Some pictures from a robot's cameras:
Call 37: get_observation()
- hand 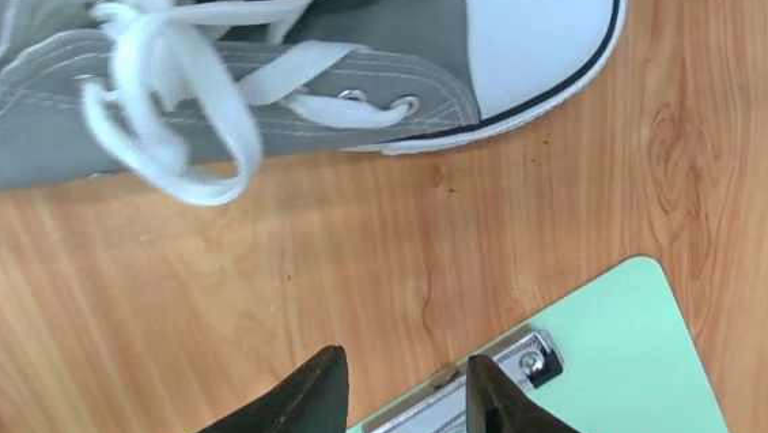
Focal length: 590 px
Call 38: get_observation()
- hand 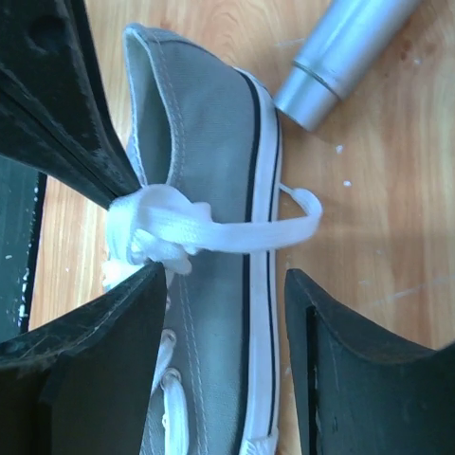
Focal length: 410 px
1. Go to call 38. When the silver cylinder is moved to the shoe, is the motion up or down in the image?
down
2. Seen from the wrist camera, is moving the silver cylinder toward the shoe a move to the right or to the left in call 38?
left
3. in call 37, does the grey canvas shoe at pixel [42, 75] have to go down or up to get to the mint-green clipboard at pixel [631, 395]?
down
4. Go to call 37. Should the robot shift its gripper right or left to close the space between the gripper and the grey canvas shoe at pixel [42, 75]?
left
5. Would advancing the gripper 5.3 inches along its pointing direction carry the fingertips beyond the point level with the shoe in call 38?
yes
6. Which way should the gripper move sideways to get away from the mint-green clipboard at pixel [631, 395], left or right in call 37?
left
